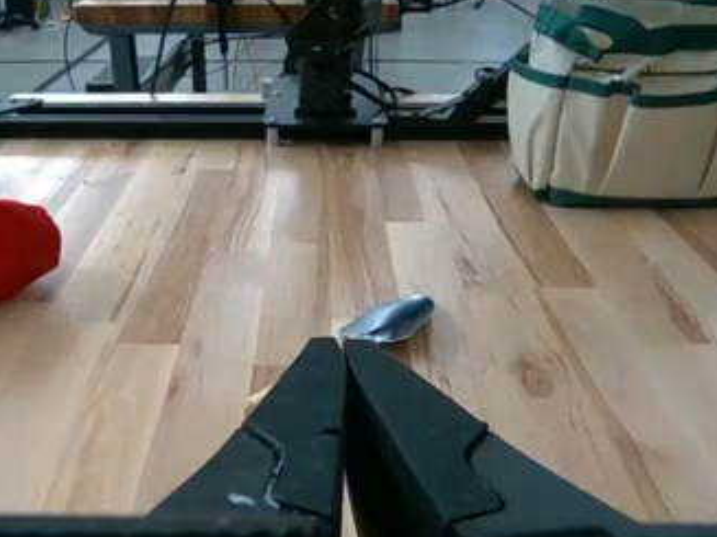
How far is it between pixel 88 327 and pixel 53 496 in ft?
0.461

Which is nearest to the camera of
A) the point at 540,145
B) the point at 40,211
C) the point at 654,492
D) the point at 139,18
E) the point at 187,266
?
the point at 654,492

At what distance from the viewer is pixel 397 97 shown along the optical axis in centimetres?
80.6

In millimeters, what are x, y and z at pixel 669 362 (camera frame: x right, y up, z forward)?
(174, -53, 422)

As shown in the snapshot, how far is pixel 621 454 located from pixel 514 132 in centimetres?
34.1

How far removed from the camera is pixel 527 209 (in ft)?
1.994

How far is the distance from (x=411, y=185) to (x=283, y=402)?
0.573 metres

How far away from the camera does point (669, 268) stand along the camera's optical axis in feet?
1.720

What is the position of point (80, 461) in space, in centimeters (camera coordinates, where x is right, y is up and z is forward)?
(-13.1, -9.1, 32.1)

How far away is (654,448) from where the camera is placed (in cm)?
35.6

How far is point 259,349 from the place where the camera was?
411mm

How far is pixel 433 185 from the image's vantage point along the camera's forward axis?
25.47 inches

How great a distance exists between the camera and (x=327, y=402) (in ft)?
0.269

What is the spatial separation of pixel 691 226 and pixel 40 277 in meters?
0.496

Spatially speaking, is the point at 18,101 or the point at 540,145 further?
the point at 18,101

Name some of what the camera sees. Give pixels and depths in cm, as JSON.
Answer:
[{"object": "khaki bag", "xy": [654, 99], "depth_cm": 55.1}]

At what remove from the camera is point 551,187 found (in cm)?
60.6

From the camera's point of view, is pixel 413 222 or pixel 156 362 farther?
pixel 413 222
